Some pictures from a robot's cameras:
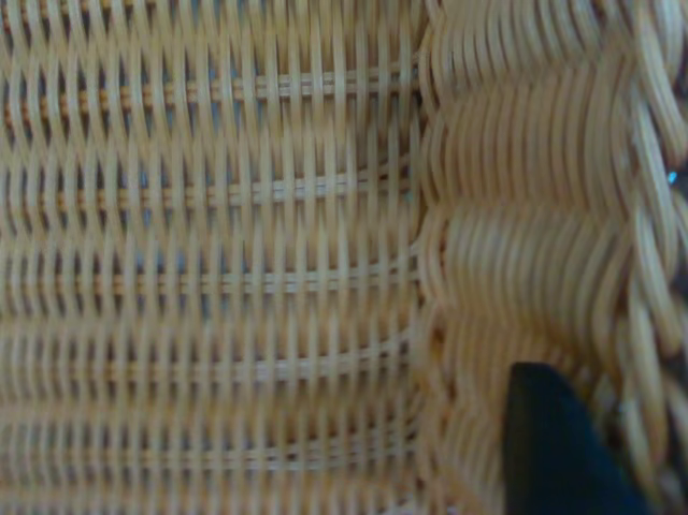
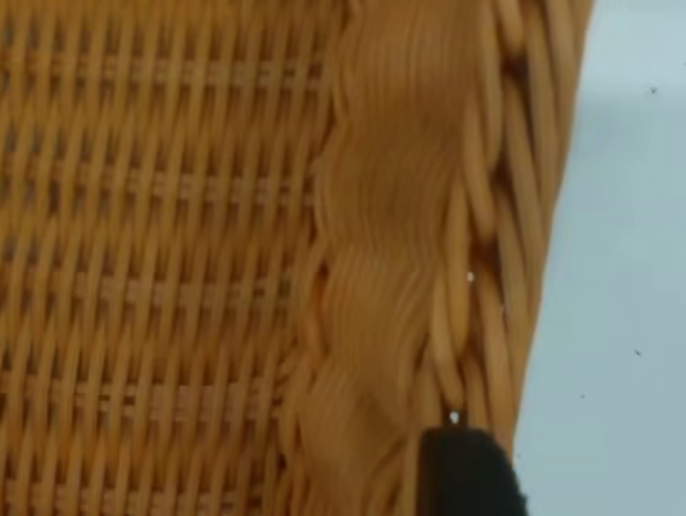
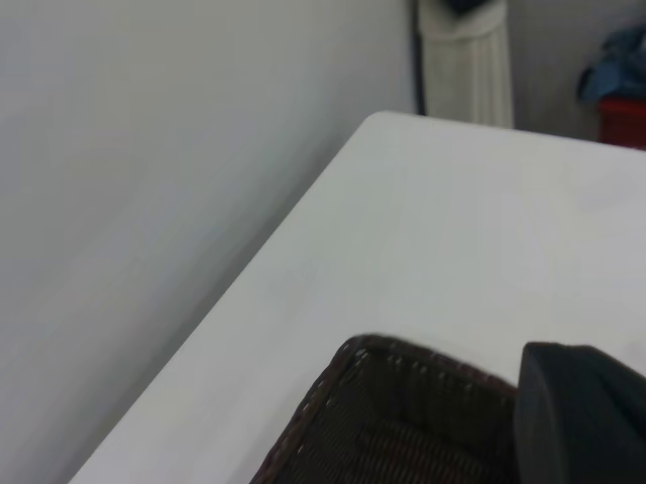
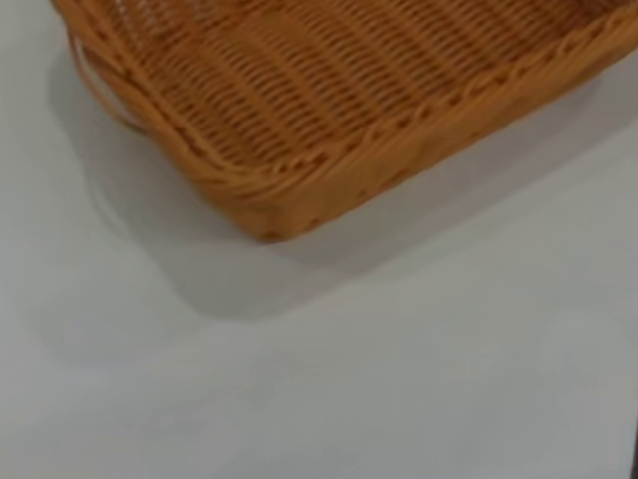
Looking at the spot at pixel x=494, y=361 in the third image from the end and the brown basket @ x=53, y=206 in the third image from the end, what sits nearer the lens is the spot at pixel x=494, y=361 in the third image from the end.
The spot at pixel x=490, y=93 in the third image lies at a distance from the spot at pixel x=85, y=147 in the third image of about 76.3 cm.
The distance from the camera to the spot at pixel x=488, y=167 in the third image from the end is 15.4 cm.
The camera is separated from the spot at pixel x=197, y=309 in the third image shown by 83.2 cm.
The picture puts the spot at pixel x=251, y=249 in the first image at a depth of 18.7 cm.
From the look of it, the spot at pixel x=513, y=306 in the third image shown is 67.2 cm from the camera.
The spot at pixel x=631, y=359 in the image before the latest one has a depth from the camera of 59.6 cm.
